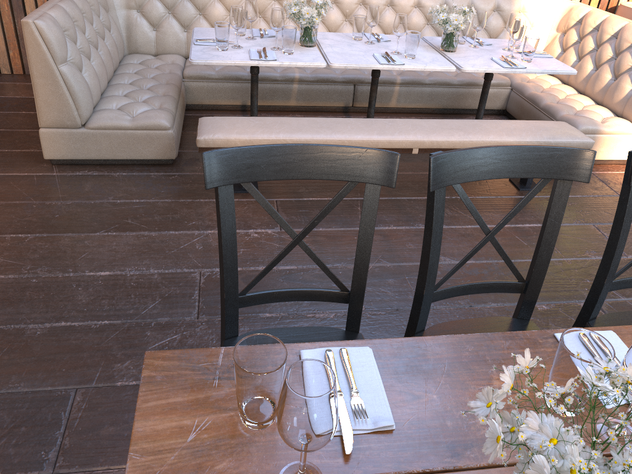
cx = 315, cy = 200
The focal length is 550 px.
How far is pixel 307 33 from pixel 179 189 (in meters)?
1.27

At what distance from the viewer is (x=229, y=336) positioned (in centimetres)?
153

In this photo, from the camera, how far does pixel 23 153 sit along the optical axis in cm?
339

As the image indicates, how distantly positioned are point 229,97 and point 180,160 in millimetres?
919

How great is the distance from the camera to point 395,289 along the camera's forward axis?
98.5 inches

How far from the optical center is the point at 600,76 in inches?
163

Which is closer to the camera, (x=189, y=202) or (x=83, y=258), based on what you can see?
(x=83, y=258)

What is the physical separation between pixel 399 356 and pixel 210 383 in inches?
15.4

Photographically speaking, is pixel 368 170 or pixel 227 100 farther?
pixel 227 100

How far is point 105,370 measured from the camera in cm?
198

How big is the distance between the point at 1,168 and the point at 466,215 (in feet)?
8.96

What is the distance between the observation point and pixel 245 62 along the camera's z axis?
313 cm

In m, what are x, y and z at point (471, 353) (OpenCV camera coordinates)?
(0.33, 0.33, 1.17)

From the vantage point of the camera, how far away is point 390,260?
8.84 feet

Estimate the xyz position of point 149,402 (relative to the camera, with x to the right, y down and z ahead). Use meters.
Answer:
(-0.31, 0.37, 1.00)

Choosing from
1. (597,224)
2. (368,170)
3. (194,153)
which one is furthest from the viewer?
(194,153)

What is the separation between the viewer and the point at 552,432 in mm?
713

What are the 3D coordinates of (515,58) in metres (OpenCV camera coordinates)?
(1.32, -0.94, 3.62)

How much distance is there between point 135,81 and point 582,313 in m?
3.17

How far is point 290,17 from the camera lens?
3.38m

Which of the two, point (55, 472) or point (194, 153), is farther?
point (194, 153)

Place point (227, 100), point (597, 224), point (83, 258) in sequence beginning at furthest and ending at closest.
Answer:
point (227, 100), point (597, 224), point (83, 258)

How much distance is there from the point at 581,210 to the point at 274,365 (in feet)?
9.37
